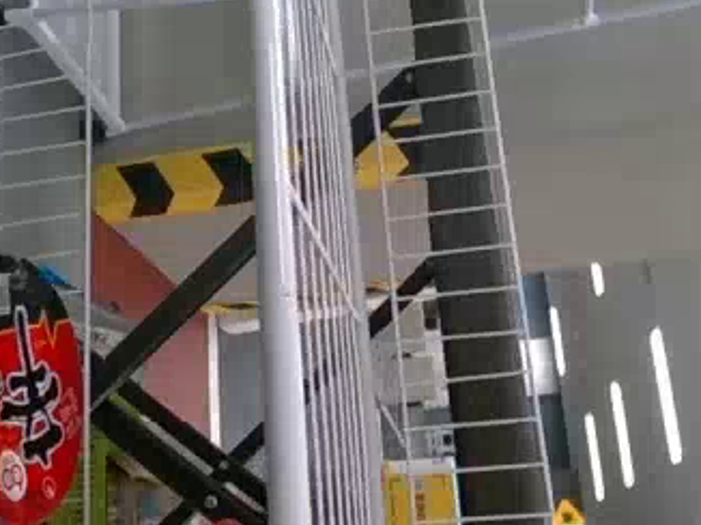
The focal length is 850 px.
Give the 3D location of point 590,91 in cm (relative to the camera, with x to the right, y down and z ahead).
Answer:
(44.8, -31.9, 167.0)

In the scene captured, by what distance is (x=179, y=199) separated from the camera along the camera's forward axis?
1.740 meters

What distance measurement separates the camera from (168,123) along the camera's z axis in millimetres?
1803

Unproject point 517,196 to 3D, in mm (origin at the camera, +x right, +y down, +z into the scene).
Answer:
(357, -139, 1893)

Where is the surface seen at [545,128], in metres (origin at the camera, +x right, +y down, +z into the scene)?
(0.363, -0.250, 1.659)

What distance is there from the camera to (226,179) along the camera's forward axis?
5.700 feet

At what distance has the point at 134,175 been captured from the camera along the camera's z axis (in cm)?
177.1

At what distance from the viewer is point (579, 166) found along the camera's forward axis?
5.873 feet

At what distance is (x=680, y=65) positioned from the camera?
166.2 cm

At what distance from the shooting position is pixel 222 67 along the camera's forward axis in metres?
1.826

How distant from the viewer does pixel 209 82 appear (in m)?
1.817

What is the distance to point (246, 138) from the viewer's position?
5.790ft
